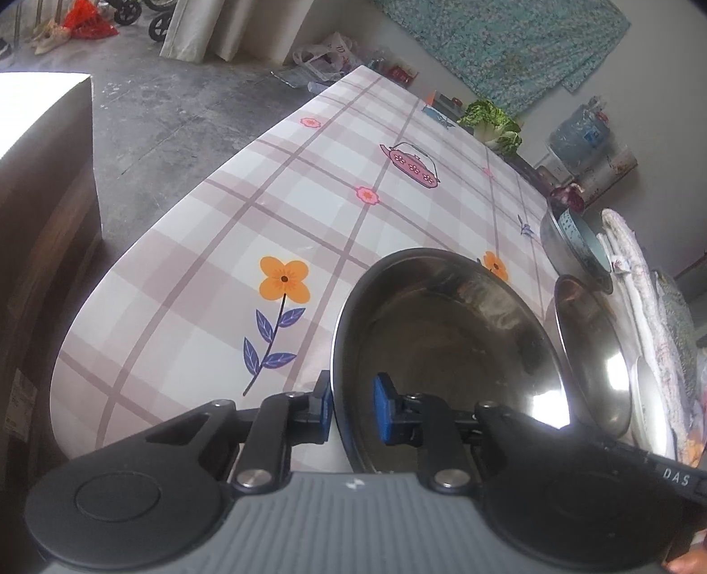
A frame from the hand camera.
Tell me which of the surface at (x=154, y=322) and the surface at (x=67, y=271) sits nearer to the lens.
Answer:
The surface at (x=154, y=322)
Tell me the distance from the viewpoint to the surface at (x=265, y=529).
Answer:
Around 1.7 inches
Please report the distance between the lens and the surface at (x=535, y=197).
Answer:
Around 20.8 inches
